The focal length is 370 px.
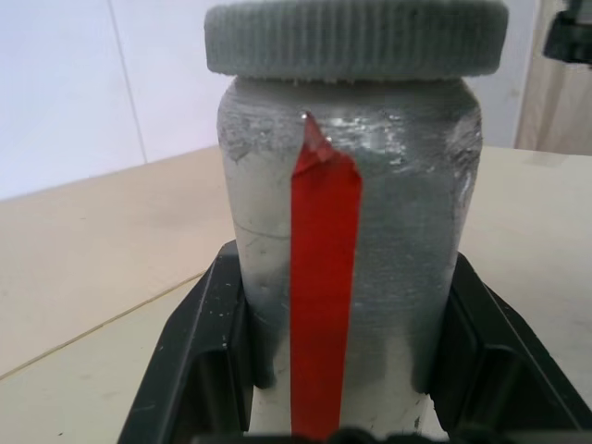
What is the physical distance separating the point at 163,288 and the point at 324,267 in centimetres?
25.7

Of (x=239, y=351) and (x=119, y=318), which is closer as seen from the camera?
(x=239, y=351)

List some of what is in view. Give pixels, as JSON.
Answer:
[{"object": "jar", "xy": [352, 250]}]

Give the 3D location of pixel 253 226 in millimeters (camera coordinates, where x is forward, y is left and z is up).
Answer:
(61, 7, -1)

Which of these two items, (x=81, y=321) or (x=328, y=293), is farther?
(x=81, y=321)

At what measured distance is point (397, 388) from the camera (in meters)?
0.068

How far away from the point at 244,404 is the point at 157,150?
68.6cm

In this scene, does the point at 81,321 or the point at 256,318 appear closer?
the point at 256,318

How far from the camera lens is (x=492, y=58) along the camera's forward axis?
57mm

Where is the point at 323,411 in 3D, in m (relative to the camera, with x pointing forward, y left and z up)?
(0.066, -0.005, -0.035)

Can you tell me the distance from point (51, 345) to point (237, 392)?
235 millimetres

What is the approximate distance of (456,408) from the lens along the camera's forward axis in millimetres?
65

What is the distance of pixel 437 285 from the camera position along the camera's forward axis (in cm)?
6.2

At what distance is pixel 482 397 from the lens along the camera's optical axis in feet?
0.205

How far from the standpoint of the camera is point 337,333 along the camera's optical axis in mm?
60

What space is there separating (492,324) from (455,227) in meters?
0.019

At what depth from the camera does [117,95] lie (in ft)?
2.002

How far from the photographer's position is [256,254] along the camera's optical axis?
62mm
